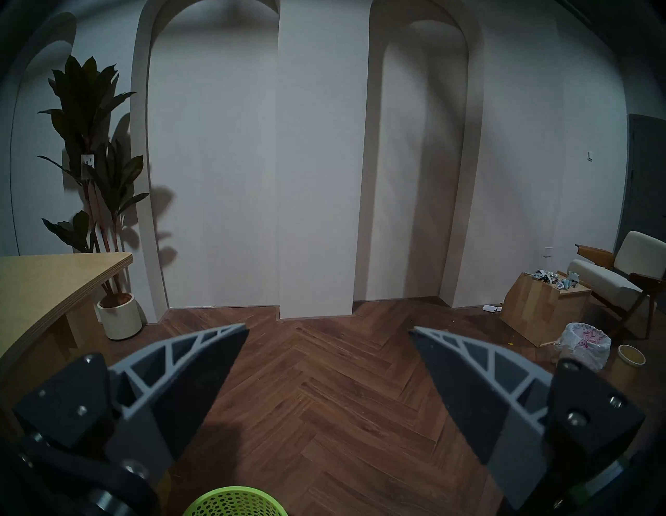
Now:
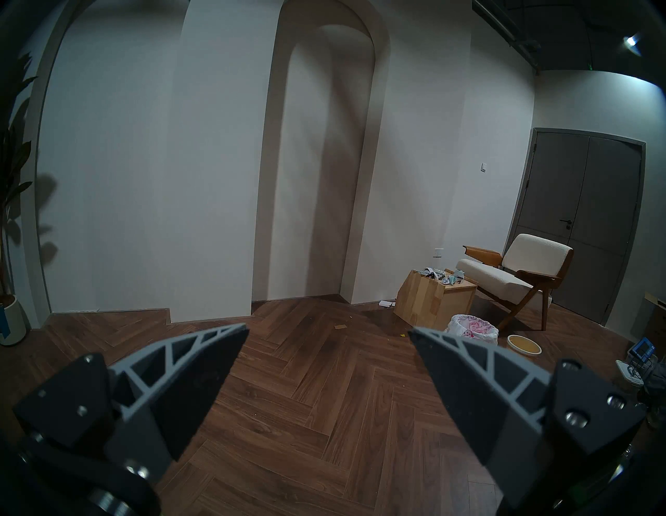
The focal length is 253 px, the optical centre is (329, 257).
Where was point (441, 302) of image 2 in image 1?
[555, 308]
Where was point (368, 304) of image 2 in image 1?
[471, 308]
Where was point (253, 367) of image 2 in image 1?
[358, 366]
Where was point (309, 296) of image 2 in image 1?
[407, 297]
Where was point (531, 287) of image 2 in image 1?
[641, 292]
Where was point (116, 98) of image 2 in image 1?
[223, 114]
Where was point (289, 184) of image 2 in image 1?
[388, 185]
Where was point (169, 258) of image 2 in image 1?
[281, 260]
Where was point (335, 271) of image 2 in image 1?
[434, 272]
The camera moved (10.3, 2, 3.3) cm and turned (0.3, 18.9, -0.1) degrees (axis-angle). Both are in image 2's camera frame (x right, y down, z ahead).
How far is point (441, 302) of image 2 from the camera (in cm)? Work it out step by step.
Match in image 1: (555, 308)
Lens distortion: too large to triangulate
Depth ≈ 160.2 cm
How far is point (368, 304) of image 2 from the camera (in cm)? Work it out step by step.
Match in image 1: (471, 308)
Lens distortion: small
With the camera's turn undone = (471, 308) rotated by (-0.3, -18.9, 0.1) degrees = (375, 304)
Disparity in x = 375 - 368 = 7 px, too small to triangulate
Depth ≈ 207.8 cm
